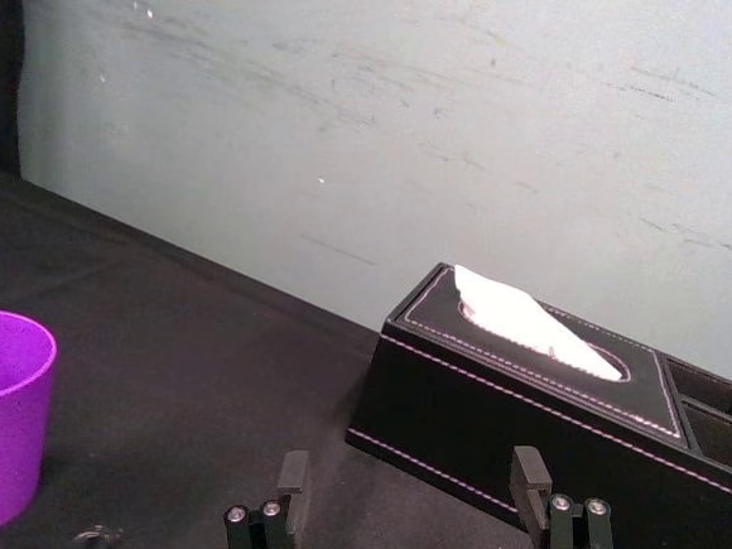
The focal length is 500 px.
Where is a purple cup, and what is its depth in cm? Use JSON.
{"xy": [11, 346], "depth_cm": 22.4}
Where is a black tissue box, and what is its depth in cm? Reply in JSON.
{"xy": [673, 442], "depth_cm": 25.0}
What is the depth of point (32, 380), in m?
0.188
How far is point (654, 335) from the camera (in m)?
0.619
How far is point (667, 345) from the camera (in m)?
0.618
